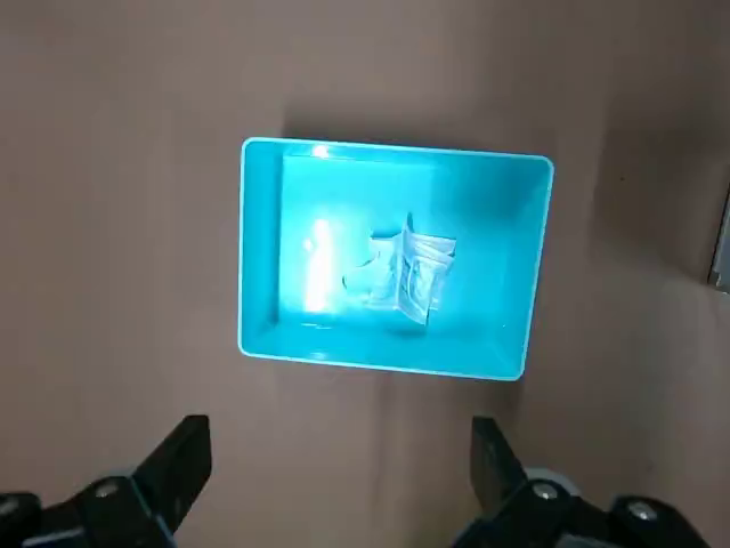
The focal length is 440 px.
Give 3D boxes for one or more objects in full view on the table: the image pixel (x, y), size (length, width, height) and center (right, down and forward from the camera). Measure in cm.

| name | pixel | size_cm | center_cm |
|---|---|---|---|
| blue plastic tray | [309, 209] | [32.9, 25.0, 8.8] | [2.7, -2.1, 53.1] |

